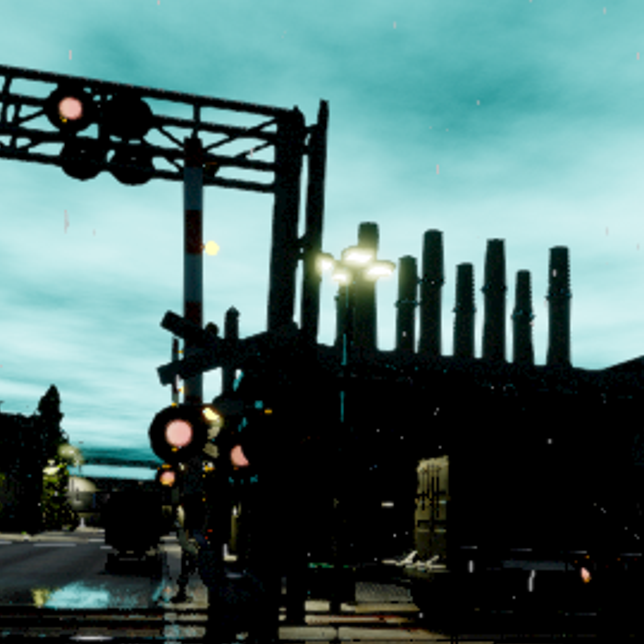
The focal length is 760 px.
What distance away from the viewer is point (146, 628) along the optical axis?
1580 centimetres

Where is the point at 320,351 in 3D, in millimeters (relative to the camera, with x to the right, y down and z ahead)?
(-57, 1640, 35781)

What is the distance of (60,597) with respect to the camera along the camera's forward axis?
22.7m

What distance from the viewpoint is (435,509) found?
18734 mm

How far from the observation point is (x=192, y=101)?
482 inches

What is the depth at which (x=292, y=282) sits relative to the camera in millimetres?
12119

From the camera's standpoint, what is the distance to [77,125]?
11376mm

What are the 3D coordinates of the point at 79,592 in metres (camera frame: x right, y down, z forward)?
(-8.03, 9.08, 24.33)

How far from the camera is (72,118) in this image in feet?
37.3

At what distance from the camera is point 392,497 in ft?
117

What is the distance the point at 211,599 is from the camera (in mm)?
9315

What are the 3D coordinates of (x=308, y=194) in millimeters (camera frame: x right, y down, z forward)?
(-220, -2025, 13153)
